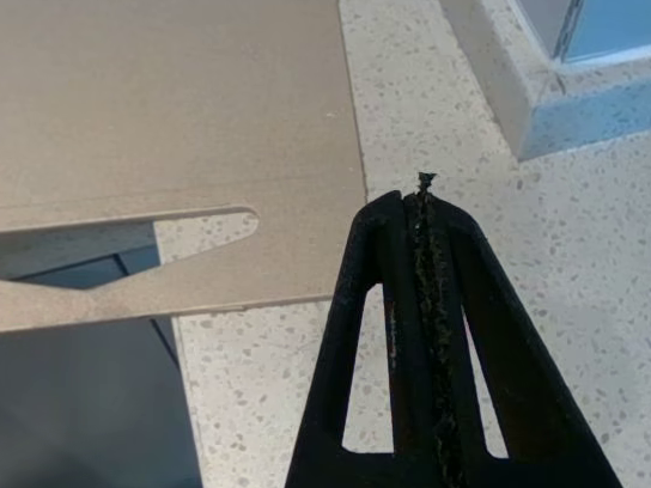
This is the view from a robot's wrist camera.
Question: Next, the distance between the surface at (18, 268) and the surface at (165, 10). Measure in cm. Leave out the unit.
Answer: 16

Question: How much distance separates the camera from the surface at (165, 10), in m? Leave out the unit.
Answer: 0.42

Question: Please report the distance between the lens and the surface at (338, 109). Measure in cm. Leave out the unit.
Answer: 39

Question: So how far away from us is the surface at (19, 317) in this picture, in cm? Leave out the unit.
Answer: 34

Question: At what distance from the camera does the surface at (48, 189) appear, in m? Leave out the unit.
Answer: 0.37

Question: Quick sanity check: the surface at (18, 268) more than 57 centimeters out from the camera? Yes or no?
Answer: no

